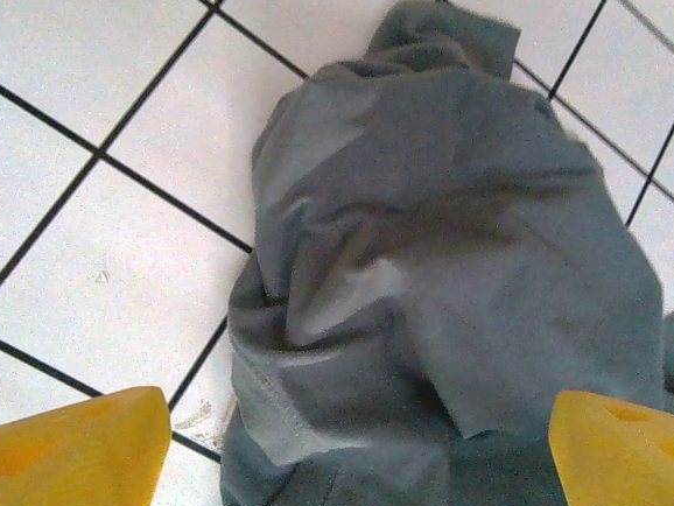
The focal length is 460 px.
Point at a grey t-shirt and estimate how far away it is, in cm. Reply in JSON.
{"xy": [449, 253], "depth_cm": 21.3}
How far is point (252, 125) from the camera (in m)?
0.253
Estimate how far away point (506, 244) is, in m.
0.215
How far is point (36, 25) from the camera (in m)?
0.225
